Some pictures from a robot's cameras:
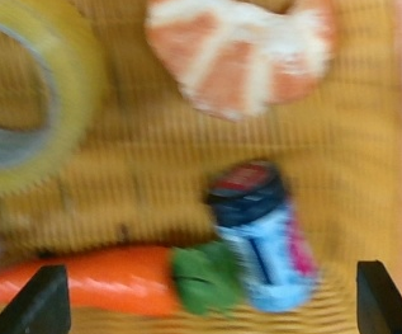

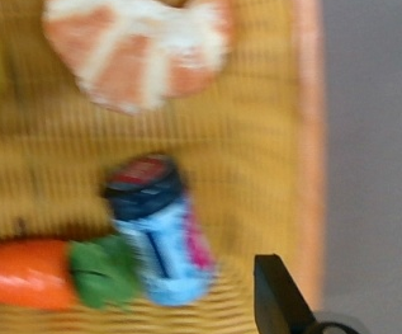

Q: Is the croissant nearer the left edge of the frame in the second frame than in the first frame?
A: Yes
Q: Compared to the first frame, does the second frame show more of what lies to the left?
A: No
